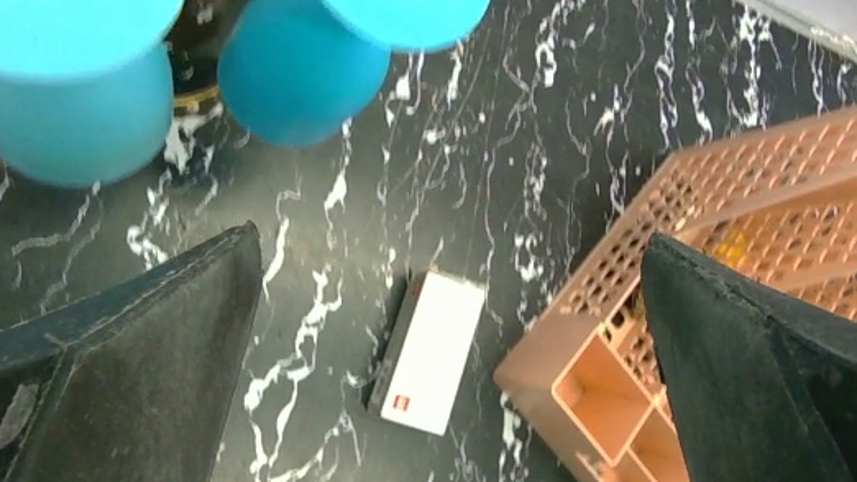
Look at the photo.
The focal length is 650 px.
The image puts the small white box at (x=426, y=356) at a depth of 49.0 centimeters.
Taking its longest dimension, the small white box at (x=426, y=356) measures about 11.4 centimeters.
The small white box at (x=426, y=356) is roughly 6.0 centimeters across.
